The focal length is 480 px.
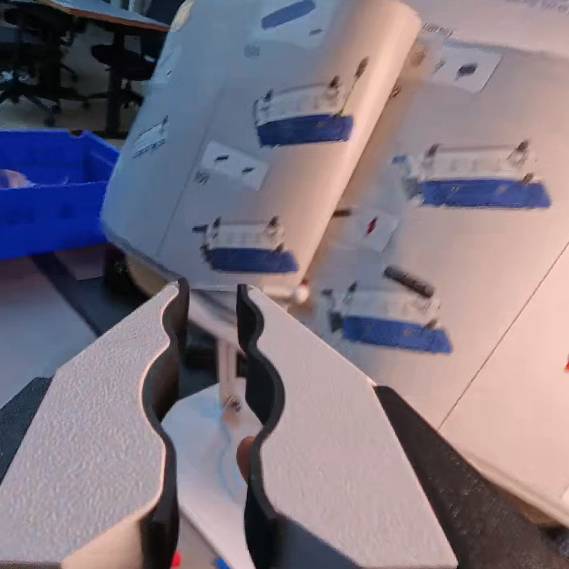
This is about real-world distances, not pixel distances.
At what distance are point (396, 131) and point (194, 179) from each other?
4.97 inches

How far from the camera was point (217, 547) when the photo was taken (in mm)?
337

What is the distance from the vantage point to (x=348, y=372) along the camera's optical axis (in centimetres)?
9.9

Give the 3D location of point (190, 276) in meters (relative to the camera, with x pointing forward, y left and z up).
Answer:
(0.315, 0.064, 0.005)

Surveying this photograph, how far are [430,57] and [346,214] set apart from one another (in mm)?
92

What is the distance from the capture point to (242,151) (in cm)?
30.4

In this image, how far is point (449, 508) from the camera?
0.072 m

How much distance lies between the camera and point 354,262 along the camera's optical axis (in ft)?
0.925

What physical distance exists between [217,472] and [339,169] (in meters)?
0.265

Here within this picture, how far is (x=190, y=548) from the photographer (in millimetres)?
334

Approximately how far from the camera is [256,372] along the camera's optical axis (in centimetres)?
10.2

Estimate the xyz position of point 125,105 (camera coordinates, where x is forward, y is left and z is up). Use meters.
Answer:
(4.096, 1.365, 1.494)

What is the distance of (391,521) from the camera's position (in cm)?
6.8

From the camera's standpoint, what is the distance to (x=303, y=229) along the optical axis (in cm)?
28.8

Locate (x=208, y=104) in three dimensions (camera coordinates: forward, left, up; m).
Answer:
(0.325, 0.052, 0.116)

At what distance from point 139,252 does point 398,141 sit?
0.184 meters
